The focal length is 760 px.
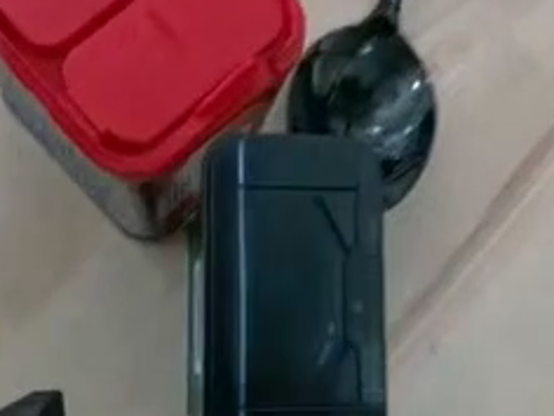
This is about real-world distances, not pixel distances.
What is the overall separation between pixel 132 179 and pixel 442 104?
12.2 centimetres

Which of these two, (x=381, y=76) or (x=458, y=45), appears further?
(x=458, y=45)

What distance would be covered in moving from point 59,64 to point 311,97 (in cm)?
8.7

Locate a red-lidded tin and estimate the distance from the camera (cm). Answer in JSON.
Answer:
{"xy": [106, 29], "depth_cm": 13.2}

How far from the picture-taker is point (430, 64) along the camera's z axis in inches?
9.02

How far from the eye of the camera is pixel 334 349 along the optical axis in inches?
4.99

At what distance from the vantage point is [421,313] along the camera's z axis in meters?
0.214

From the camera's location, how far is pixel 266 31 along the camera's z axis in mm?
137

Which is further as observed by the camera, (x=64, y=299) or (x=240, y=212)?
(x=64, y=299)

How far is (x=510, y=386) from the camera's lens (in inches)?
8.42

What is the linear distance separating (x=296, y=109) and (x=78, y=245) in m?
0.069

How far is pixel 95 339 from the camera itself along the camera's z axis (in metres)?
0.200

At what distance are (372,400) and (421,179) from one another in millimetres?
106

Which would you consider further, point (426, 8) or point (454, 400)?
point (426, 8)

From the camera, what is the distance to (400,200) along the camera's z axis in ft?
0.691

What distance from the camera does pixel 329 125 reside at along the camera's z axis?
203 mm

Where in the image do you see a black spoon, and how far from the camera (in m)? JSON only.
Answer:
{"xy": [372, 81], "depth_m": 0.209}

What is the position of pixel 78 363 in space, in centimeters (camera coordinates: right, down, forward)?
(-5.3, 4.1, 19.8)

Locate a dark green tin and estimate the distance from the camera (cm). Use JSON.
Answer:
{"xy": [287, 297], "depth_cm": 12.7}

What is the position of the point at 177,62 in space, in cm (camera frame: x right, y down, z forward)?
(-1.7, -2.5, 13.2)
